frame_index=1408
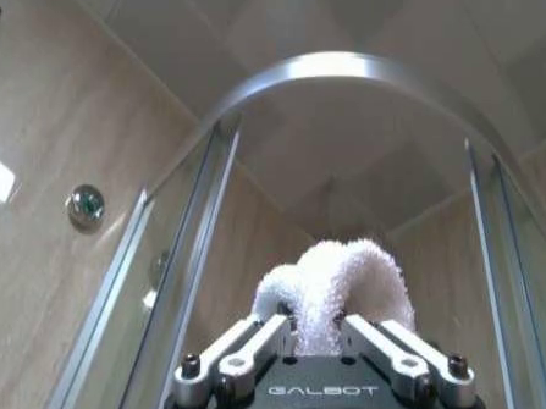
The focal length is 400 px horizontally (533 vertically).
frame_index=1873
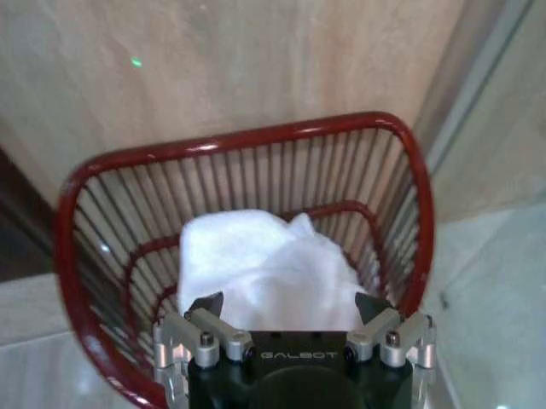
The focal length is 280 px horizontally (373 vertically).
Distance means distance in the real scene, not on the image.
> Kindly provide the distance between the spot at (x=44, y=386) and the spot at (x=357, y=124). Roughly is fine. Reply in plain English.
The real-world distance between the spot at (x=44, y=386) and the spot at (x=357, y=124) is approximately 76 cm.
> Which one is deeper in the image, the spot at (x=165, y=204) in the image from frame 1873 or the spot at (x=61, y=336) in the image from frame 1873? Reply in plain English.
Checking the spot at (x=61, y=336) in the image from frame 1873 against the spot at (x=165, y=204) in the image from frame 1873, the farther from the camera turns out to be the spot at (x=61, y=336) in the image from frame 1873.
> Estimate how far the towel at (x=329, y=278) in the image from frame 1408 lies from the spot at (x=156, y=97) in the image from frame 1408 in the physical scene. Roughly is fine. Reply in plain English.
Between the spot at (x=156, y=97) in the image from frame 1408 and the towel at (x=329, y=278) in the image from frame 1408, the distance is 134 cm.
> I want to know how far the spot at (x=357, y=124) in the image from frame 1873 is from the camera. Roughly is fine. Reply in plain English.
From the lens, the spot at (x=357, y=124) in the image from frame 1873 is about 35 cm away.
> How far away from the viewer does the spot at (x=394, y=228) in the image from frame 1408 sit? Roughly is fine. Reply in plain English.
The camera sees the spot at (x=394, y=228) in the image from frame 1408 at a depth of 155 cm.
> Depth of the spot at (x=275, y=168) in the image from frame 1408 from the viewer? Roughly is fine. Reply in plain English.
The photo places the spot at (x=275, y=168) in the image from frame 1408 at a depth of 149 cm.
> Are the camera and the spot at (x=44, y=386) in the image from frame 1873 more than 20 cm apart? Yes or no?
yes
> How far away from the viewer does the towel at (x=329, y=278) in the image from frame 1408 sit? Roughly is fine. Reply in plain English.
Relative to the camera, the towel at (x=329, y=278) in the image from frame 1408 sits at a depth of 18 cm.
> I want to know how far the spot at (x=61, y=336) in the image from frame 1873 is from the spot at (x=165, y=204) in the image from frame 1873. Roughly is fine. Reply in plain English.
The spot at (x=165, y=204) in the image from frame 1873 lies at a distance from the spot at (x=61, y=336) in the image from frame 1873 of about 52 cm.
